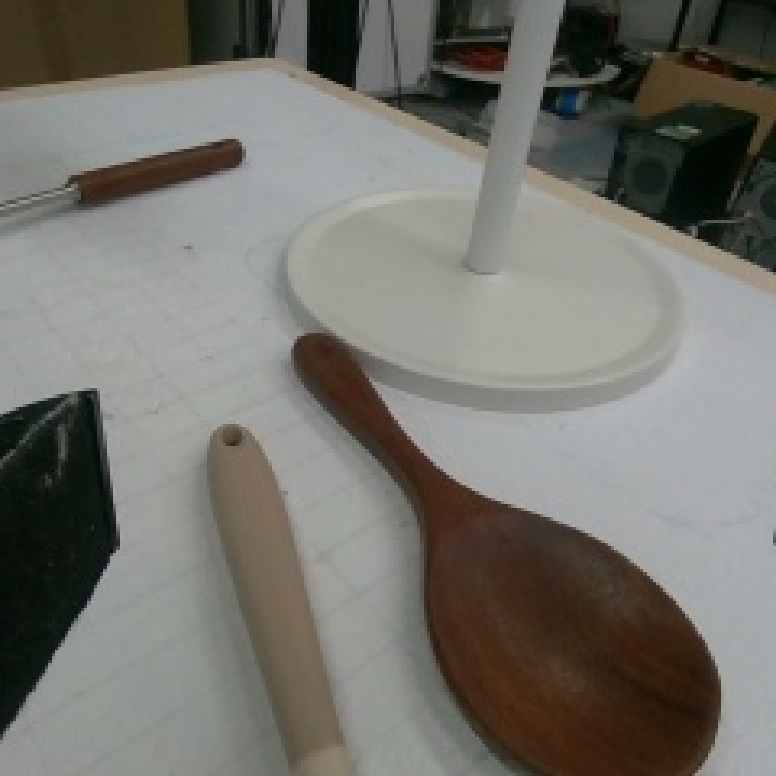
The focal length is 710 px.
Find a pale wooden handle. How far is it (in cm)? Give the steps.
Pixel: (269, 590)
Endpoints: (243, 612), (305, 595)
Apparent size = √((305 − 243)² + (612 − 595)²) = 64 px
Physical size ≈ 1.8 cm
Depth = focal length × physical size ÷ apparent size = 710 × 1.8 ÷ 64 = 20.0 cm
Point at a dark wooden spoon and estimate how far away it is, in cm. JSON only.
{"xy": [522, 622], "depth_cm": 20.0}
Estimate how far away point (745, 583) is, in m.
0.23
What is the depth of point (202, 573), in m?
0.22
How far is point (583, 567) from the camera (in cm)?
21.5
